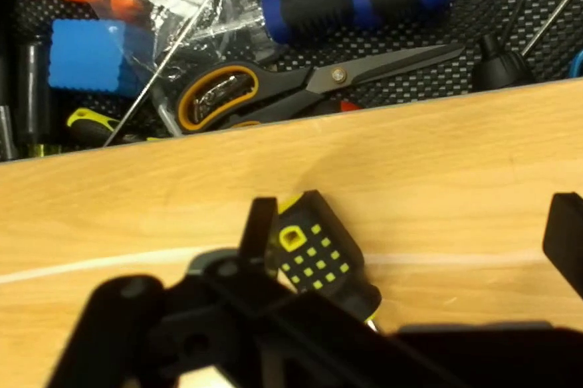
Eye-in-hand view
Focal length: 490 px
Width of the blue block please.
Roughly 4.6 cm.

Please tell me how long the blue block is.
Roughly 6.9 cm.

